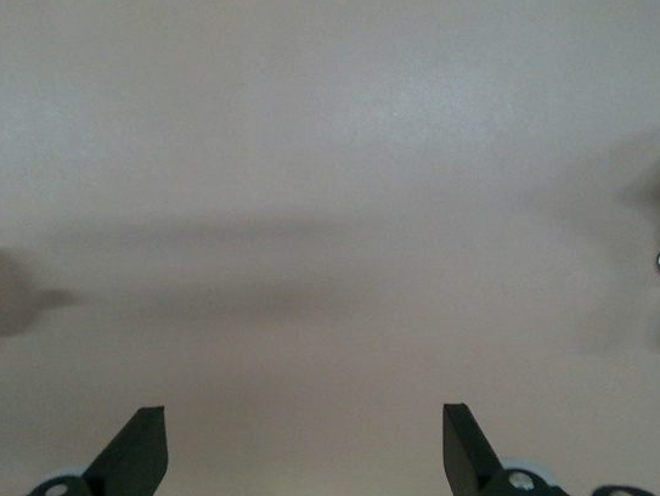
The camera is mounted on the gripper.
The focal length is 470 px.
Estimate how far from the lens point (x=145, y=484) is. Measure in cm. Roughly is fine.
14cm
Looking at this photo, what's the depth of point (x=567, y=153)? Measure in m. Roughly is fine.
0.57m
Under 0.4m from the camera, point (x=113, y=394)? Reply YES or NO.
NO
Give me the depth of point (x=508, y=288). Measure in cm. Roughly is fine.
61cm
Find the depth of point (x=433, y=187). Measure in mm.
587mm
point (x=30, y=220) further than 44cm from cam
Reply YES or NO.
YES
